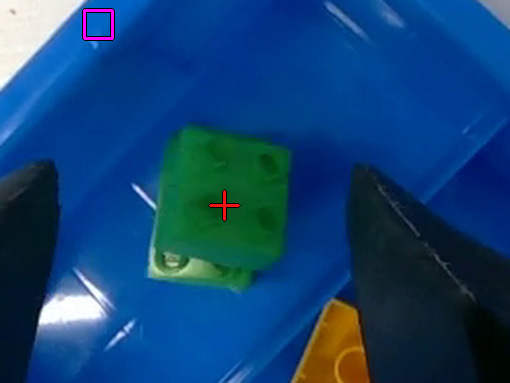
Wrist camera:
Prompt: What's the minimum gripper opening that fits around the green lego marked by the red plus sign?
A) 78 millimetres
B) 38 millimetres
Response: B)

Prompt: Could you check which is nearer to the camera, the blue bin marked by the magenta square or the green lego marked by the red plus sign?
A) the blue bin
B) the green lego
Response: A)

